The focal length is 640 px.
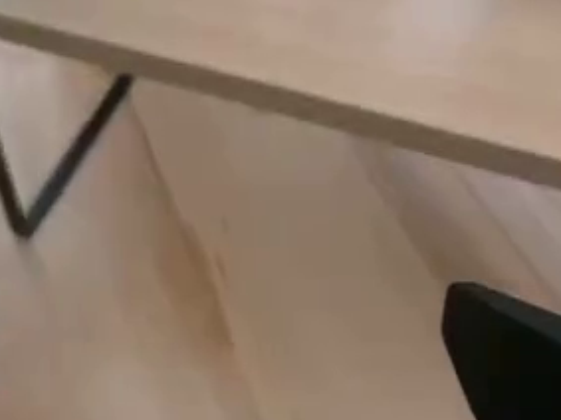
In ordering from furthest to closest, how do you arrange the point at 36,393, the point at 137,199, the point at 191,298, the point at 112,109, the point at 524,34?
the point at 112,109 > the point at 137,199 > the point at 191,298 > the point at 36,393 > the point at 524,34

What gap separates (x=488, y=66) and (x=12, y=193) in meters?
0.22

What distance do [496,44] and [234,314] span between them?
16.8cm

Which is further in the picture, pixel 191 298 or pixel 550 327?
pixel 191 298

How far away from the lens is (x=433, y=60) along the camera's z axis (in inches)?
8.92

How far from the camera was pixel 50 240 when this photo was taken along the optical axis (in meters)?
0.33

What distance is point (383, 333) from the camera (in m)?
0.33

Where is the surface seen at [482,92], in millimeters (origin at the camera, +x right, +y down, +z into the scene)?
(63, -38, 220)

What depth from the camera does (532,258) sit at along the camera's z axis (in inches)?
14.40

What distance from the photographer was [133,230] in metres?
0.34

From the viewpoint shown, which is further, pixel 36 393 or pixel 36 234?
pixel 36 234

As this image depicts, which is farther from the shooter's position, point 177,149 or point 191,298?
point 177,149

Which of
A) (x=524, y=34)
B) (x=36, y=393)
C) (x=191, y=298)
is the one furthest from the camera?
(x=191, y=298)

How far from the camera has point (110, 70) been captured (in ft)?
0.73

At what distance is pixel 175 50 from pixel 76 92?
215 millimetres

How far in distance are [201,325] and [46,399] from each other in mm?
80

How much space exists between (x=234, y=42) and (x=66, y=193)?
0.576ft

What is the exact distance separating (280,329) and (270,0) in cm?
15.7

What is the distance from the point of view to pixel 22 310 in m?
0.30

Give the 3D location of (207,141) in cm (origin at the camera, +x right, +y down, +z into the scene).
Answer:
(-4.6, -4.2, 39.1)

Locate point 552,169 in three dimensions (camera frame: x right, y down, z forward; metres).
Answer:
(0.079, -0.012, 0.208)

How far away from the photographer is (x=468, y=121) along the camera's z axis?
0.21 m

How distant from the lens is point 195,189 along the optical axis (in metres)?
0.37
